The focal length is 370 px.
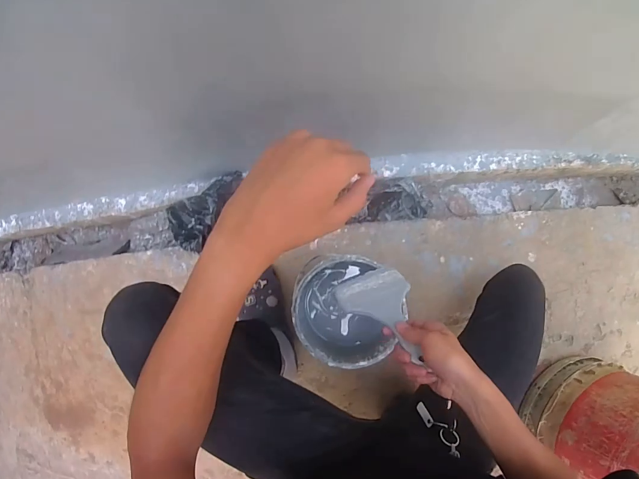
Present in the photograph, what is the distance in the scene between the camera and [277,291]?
731 mm

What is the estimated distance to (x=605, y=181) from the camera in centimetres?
89.8

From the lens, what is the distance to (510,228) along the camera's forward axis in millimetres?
772

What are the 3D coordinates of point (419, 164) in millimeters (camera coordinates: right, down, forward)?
(221, -170, 791)

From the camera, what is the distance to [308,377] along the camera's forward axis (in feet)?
2.510

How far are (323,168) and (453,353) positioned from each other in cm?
24.8

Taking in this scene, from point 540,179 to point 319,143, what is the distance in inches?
35.19

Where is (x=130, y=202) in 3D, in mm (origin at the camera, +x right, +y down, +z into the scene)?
(-465, -88, 808)

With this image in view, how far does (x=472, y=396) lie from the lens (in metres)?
0.354

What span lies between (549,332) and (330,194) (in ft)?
2.494

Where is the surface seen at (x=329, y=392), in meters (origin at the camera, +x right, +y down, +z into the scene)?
(0.011, 0.324, 0.738)

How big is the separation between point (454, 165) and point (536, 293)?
1.184ft

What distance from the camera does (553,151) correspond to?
0.780m

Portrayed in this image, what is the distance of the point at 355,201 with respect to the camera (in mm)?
295

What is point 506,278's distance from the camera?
0.601m

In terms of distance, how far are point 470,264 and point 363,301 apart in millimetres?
398

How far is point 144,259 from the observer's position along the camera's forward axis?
0.796 meters
